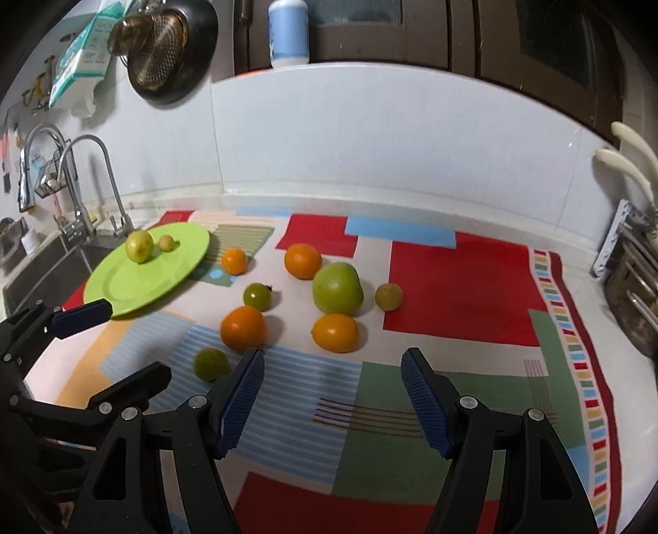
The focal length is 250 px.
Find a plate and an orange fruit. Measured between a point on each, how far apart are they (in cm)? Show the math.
Plate: at (119, 280), depth ~ 27.8 cm
Orange fruit: at (302, 260), depth ~ 26.4 cm
Gap across the image ~ 28.5 cm
Depth gap = 27.8 - 26.4 = 1.4 cm
Total distance = sqrt(gap across the image**2 + depth gap**2) = sqrt(28.5**2 + 1.4**2) = 28.5 cm
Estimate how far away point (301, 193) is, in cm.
37.8
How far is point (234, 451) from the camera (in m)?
0.138
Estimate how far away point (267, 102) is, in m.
0.297
